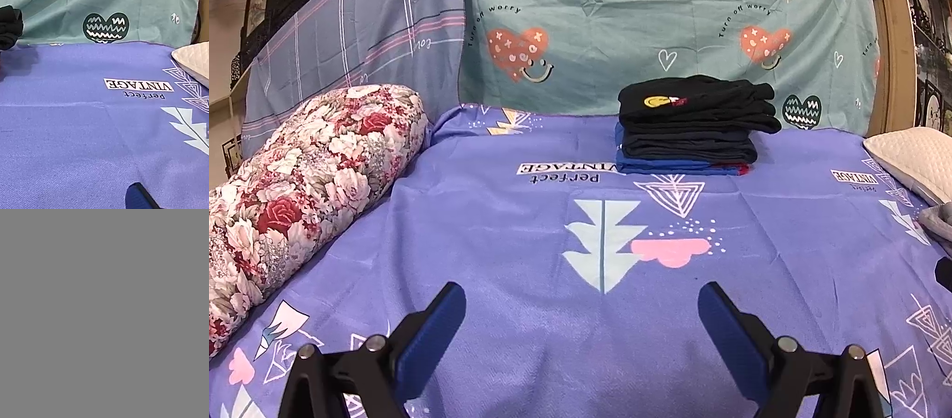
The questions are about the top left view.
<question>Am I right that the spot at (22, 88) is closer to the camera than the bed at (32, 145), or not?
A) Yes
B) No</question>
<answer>B)</answer>
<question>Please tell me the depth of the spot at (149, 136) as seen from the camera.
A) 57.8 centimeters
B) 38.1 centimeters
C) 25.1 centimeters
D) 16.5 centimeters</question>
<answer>B)</answer>
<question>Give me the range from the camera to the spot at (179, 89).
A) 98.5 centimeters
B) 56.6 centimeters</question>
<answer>B)</answer>
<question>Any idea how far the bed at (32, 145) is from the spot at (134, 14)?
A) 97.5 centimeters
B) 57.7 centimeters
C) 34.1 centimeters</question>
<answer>B)</answer>
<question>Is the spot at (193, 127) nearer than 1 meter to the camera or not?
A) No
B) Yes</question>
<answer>B)</answer>
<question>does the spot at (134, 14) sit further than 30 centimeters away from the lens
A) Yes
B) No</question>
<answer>A)</answer>
